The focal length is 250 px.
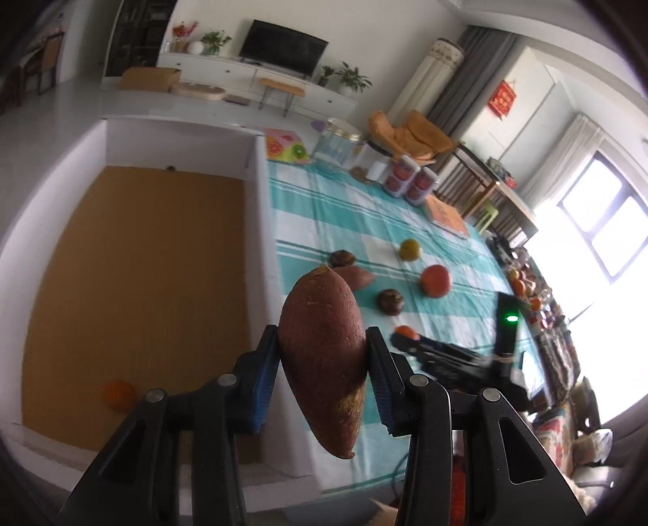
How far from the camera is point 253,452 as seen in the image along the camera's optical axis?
0.623ft

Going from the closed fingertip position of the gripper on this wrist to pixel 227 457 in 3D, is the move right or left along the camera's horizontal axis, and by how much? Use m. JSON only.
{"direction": "left", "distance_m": 0.022}

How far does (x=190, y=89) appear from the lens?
1.76m

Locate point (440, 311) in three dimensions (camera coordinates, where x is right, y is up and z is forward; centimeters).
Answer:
(24.1, -8.8, 46.2)

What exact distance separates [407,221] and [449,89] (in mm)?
2621

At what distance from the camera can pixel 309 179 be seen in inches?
21.48

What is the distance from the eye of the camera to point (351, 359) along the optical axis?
0.313 feet

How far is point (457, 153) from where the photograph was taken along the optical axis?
218.0 cm

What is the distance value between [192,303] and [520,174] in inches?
152.44

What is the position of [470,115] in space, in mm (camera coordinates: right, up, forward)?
(1573, 1614, 1927)

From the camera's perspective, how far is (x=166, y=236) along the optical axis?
292mm

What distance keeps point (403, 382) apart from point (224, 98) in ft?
9.18

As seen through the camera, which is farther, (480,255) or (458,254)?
(480,255)

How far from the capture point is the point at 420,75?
6.722ft

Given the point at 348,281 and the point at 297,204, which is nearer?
the point at 348,281

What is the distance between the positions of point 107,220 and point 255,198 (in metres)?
0.23

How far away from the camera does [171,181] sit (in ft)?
1.16

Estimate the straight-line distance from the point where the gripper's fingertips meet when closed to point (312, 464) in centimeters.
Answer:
9.9

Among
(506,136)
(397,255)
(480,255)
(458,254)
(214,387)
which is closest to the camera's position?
(214,387)

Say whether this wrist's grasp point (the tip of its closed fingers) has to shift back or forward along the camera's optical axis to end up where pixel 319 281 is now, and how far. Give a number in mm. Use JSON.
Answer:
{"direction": "back", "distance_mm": 22}

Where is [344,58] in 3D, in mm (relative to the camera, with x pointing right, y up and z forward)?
(266, 2334, 2059)

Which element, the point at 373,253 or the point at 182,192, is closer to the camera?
the point at 182,192

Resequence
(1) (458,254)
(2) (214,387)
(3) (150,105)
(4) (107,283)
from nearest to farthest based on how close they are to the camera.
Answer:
1. (2) (214,387)
2. (4) (107,283)
3. (1) (458,254)
4. (3) (150,105)

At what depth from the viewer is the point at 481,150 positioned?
7.255 feet

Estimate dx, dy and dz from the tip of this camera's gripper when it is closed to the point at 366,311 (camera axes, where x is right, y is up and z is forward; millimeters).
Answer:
(70, -32, 246)

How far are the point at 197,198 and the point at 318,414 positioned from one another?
376 mm

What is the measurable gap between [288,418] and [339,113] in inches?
117.40
